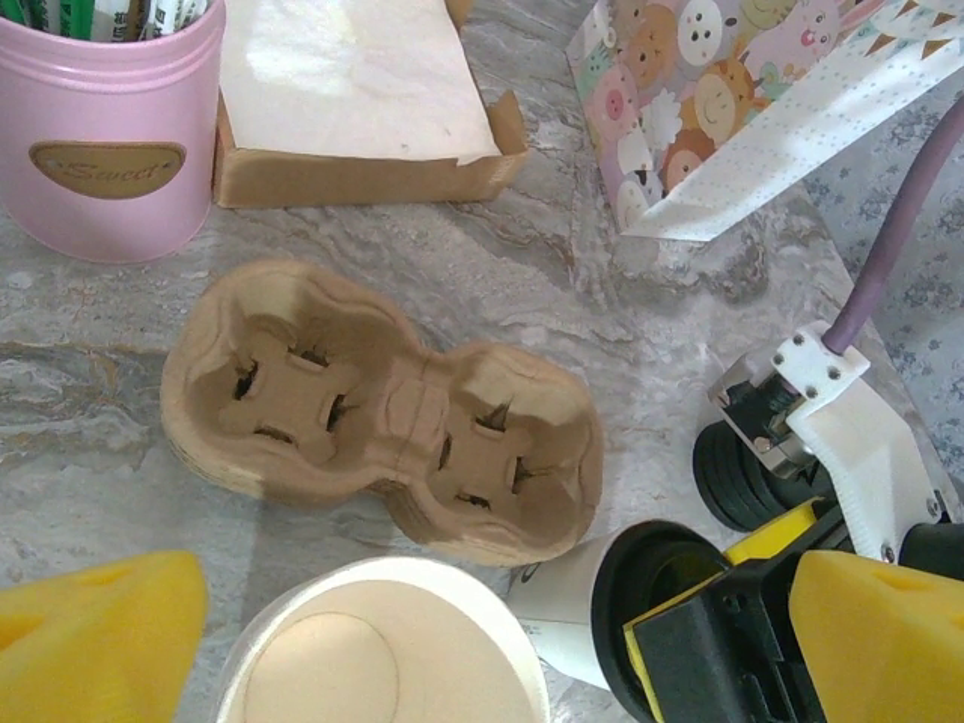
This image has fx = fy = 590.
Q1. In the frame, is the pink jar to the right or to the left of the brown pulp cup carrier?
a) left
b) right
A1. a

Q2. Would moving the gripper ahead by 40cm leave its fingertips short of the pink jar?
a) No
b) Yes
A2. a

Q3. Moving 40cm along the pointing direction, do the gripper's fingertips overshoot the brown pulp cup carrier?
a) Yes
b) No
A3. a

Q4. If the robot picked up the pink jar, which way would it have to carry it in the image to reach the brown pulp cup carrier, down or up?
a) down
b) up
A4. a

